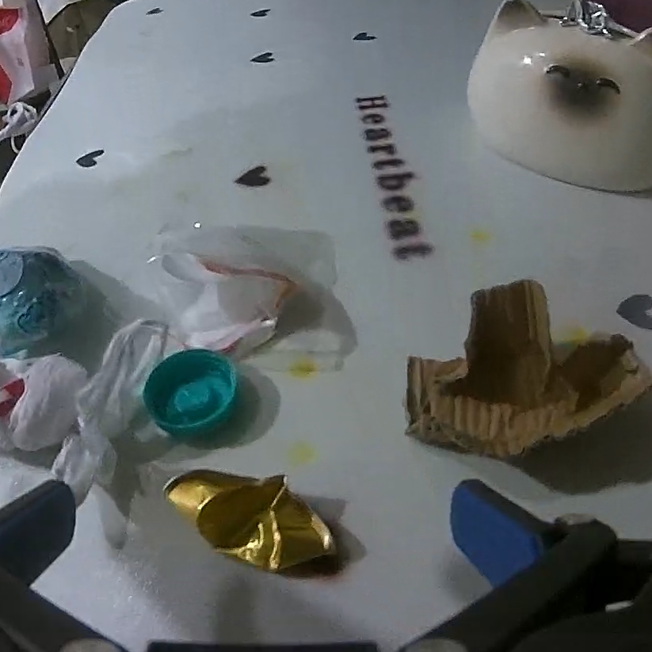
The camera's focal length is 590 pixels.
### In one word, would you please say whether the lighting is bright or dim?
Dim

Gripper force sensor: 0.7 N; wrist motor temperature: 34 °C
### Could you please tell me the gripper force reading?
0.7 N

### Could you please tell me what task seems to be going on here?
Picking up or sorting litter

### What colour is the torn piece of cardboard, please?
Brown

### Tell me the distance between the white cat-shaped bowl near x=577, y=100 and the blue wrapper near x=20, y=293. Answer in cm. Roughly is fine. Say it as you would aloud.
Thirty-seven centimetres.

